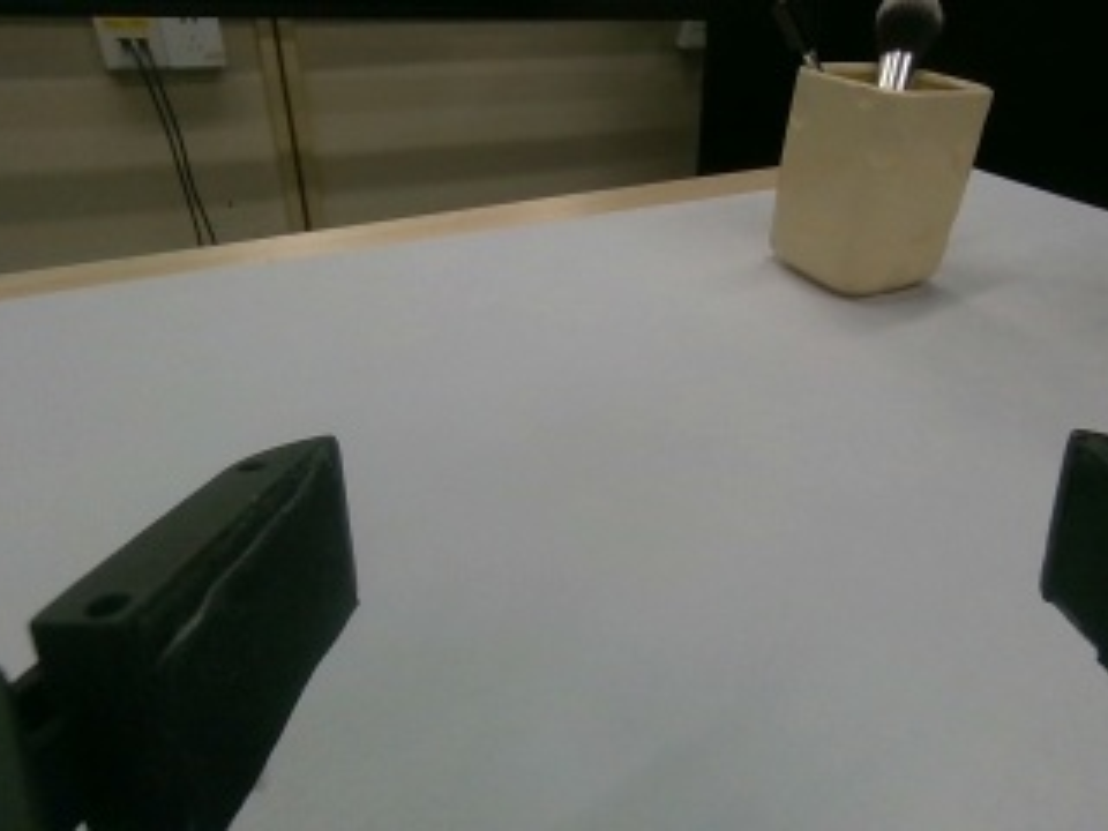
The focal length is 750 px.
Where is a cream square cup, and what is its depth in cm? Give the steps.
Location: (877, 171)
Edges: (844, 293), (894, 92)
Size in pixels = √((894 - 844)² + (293 - 92)²) = 207 px
Actual size ≈ 10.3 cm
Distance from the camera = focal length × actual size / size in pixels = 750 × 10.3 / 207 = 37.3 cm
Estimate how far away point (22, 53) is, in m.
1.093
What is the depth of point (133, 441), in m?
0.268
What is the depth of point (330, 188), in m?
1.478
